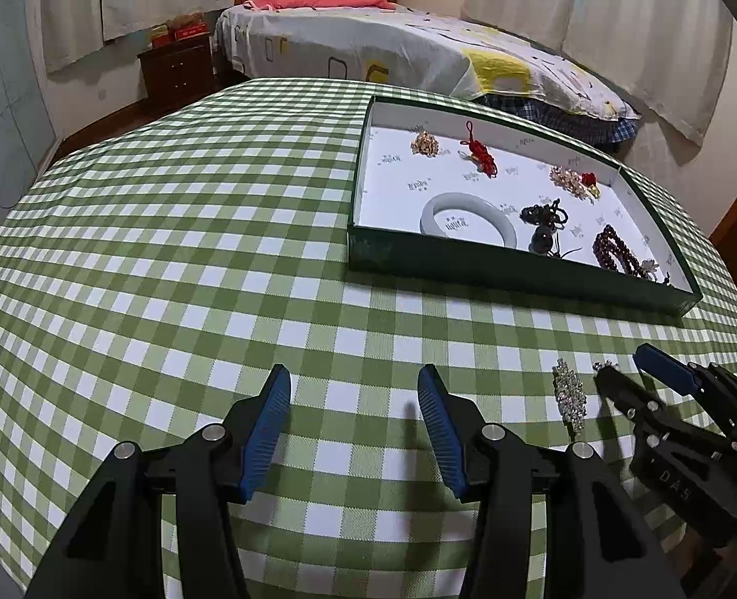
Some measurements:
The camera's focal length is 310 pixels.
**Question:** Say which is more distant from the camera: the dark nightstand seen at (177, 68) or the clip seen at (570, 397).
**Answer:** dark nightstand

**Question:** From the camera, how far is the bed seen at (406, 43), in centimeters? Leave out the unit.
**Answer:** 48.2

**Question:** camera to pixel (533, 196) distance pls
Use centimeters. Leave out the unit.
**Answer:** 25.3

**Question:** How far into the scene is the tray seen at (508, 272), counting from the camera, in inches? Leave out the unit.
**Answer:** 6.6

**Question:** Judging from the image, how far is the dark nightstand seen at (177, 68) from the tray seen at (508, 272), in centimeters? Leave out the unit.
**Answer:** 213.4

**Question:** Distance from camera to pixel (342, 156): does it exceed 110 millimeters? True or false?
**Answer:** true

